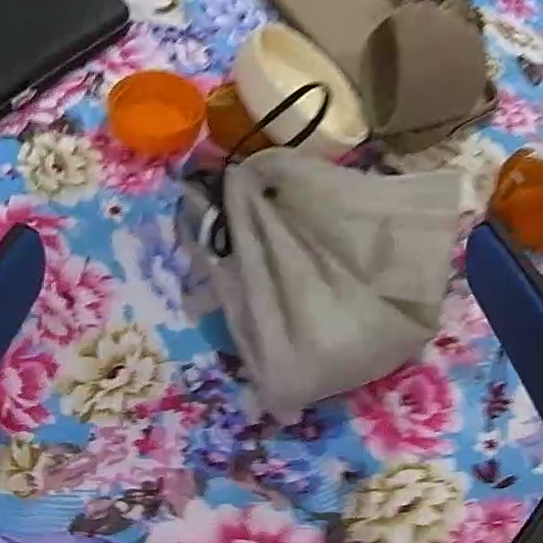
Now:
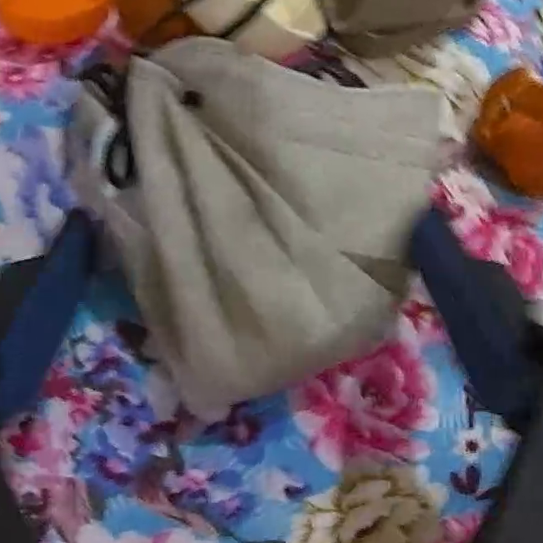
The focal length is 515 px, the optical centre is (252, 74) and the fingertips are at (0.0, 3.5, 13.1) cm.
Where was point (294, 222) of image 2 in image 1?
[347, 278]
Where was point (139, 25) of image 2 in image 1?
[229, 141]
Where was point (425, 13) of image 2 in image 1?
[445, 115]
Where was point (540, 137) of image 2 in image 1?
out of view
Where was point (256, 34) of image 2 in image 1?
[316, 142]
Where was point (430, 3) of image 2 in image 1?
[448, 107]
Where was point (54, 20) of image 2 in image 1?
[159, 135]
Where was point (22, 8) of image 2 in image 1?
[131, 126]
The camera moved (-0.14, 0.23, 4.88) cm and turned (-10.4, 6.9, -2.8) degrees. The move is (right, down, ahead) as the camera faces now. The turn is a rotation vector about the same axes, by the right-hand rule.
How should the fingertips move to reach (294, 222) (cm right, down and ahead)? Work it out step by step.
Same point in image 1: (347, 278)
Lens distortion: too large to triangulate
Estimated depth ≈ 10.7 cm
Right of the camera = (x − centre x) × depth / focal length = (294 − 252) × 10.7 / 515 = 0.9 cm
Down from the camera = (y − centre y) × depth / focal length = (222 − 74) × 10.7 / 515 = 3.1 cm
From the fingertips = (right, down, depth) − fingertips = (0.9, 3.1, 10.7) − (0.0, 3.5, 13.1) = (0.9, -0.4, -2.4) cm
Between the fingers? yes
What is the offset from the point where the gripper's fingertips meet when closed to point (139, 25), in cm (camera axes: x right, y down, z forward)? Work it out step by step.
Same point in image 1: (229, 141)
Lens distortion: too large to triangulate
Estimated depth ≈ 14.8 cm
Right of the camera = (x − centre x) × depth / focal length = (139 − 252) × 14.8 / 515 = -3.2 cm
Down from the camera = (y − centre y) × depth / focal length = (25 − 74) × 14.8 / 515 = -1.4 cm
From the fingertips = (right, down, depth) − fingertips = (-3.2, -1.4, 14.8) − (0.0, 3.5, 13.1) = (-3.2, -4.9, 1.7) cm
Between the fingers? no
